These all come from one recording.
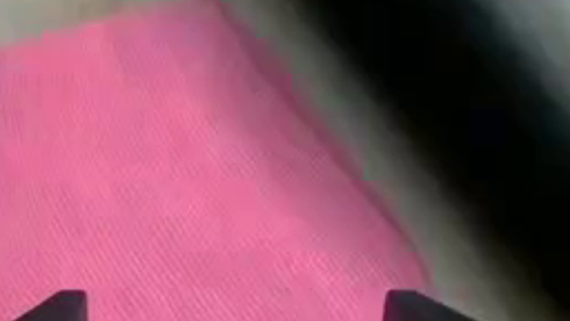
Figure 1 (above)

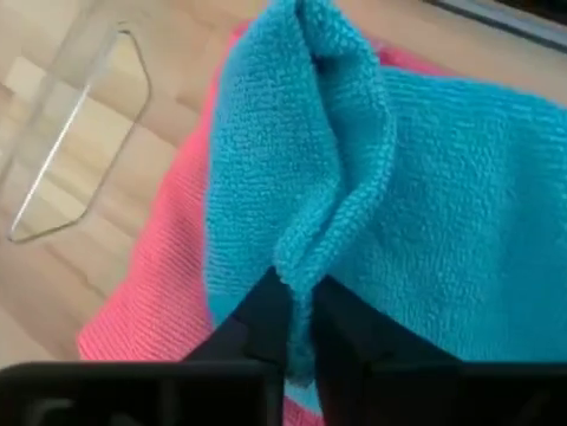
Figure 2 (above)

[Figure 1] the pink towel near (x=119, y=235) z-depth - 227 mm.
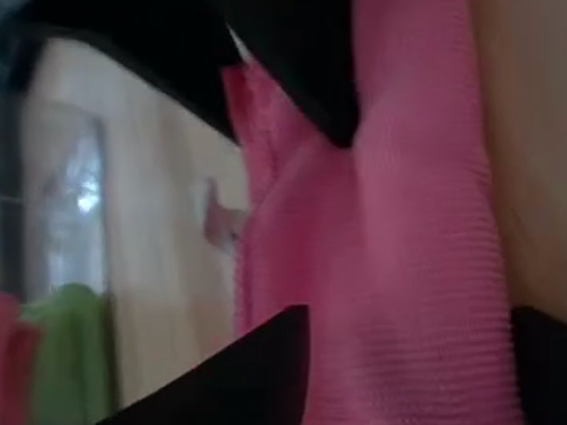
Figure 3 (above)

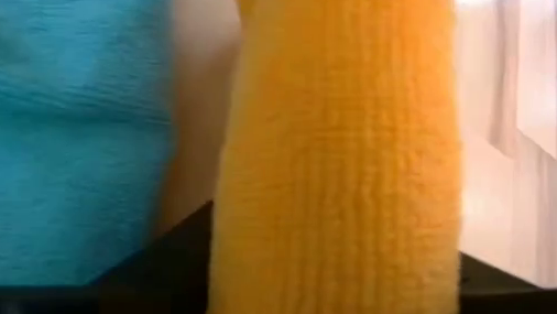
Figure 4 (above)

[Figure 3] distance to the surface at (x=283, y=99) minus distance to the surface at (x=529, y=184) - 55 mm.
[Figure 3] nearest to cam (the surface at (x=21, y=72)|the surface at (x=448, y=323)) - The surface at (x=448, y=323).
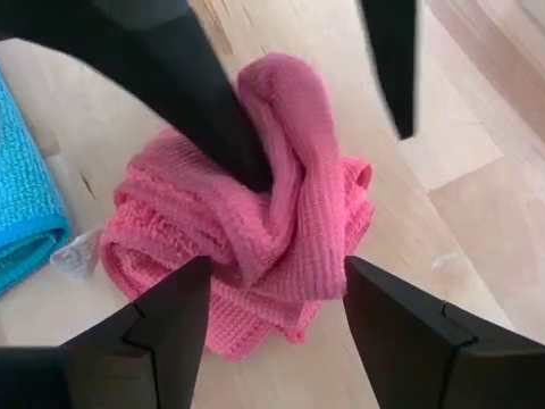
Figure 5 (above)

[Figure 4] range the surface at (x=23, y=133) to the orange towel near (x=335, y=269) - 78 mm.
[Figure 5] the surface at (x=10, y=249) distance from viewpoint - 127 mm.
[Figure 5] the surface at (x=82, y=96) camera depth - 167 mm.
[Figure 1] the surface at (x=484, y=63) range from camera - 345 mm.
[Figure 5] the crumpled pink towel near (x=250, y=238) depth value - 93 mm.
